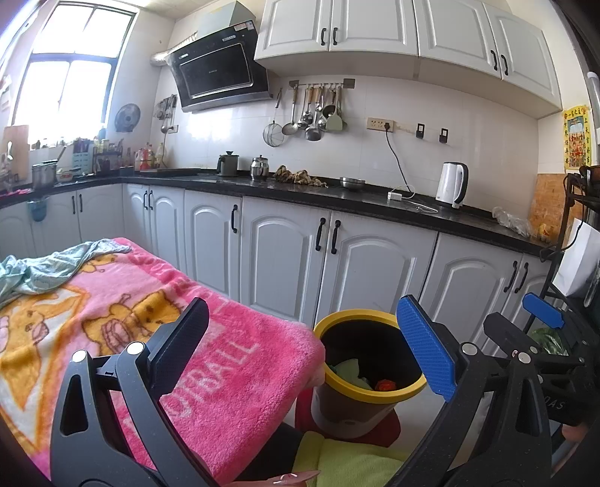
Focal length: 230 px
Compare the blanket at (112, 318) with pixel (190, 132): which one is closer to the camera?
the blanket at (112, 318)
So how far away from us is the bin at (369, 397) in this picture?
roughly 29.9 centimetres
Compare the kettle at (453, 184) with the bench at (337, 198): which one is closer to the camera?
the bench
camera to pixel (130, 145) longer than camera to pixel (368, 165)? True or false?
true
how far is the bin at (369, 397) from pixel (189, 221) in real life
roughly 116.0 centimetres
